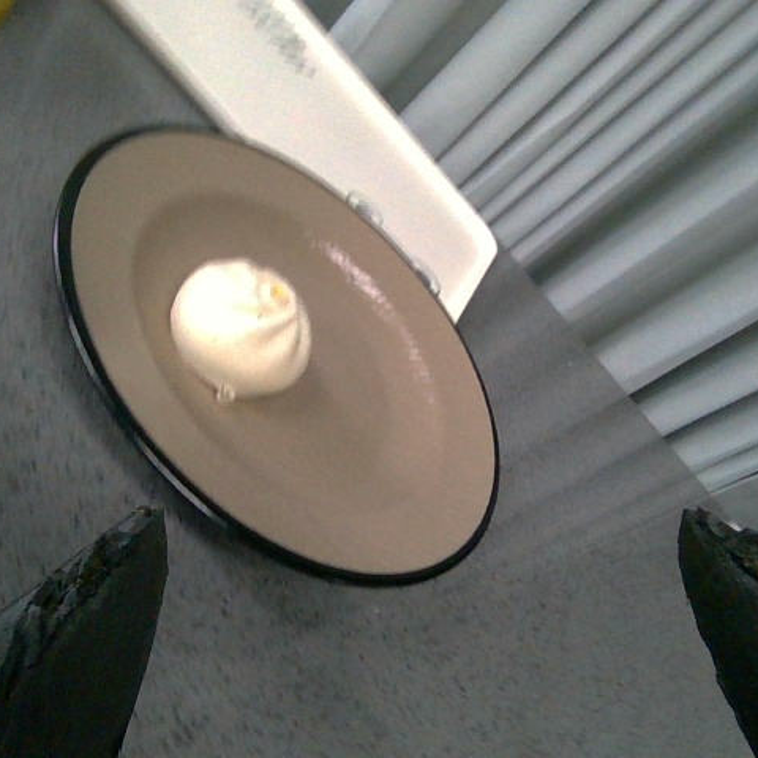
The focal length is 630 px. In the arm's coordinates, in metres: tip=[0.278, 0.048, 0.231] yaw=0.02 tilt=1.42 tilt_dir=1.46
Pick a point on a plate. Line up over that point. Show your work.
Plate: pixel (360, 474)
Going straight down, the gripper lands at: (64, 749)
Offset right in the image ≈ 0.074 m
Offset up in the image ≈ 0.117 m
Image right, in the arm's axes = (cos(yaw), sin(yaw)) = (cos(0.02), sin(0.02)) = (1.000, 0.020)
Image up, in the arm's axes = (-sin(yaw), cos(yaw)) = (-0.020, 1.000)
Move = offset right × image right + offset up × image up = 0.074 × (1.000, 0.020) + 0.117 × (-0.020, 1.000) = (0.072, 0.118) m
New position = tip + move = (0.278, 0.048) + (0.072, 0.118) = (0.350, 0.166) m
Distance to move = √(0.072² + 0.118²) = 0.138 m
Lined up before moving (within 0.02 m)? 0.138 ≥ 0.02, so no
